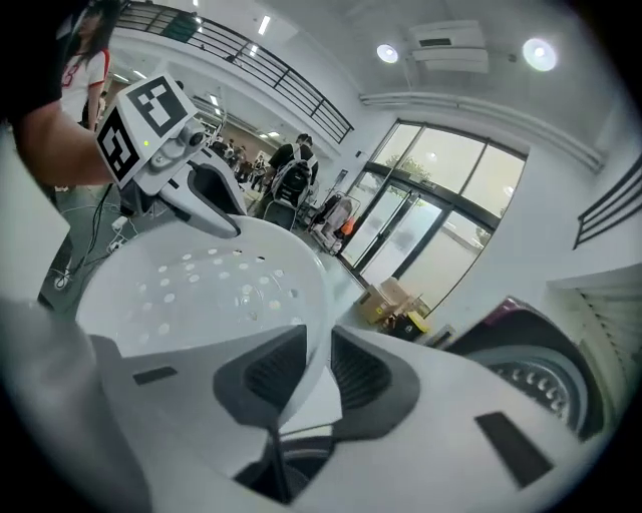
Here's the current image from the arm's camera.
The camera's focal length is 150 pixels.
[request] Work out whether the surface at (433,241) or the surface at (412,199) is the more distant one.
[reply] the surface at (412,199)
[request] Estimate how far from the lens the surface at (367,194) is. Use m.
[reply] 3.80m
[request] Camera-to-surface at (425,254) range (m)?
[reply] 2.59m
[request] The surface at (385,155) and the surface at (356,246): distance (m)?
[reply] 2.70m
[request] Can you tell how far the surface at (334,239) is from the camera (m)?
[reply] 3.91m
[request] Find the distance between the surface at (433,241) and the surface at (334,239). Use m.
[reply] 2.29m
[request] How far from the camera would you say the surface at (356,246) is (m)?
[reply] 3.76m
[request] Camera distance of the surface at (385,155) (m)?
[reply] 3.58m
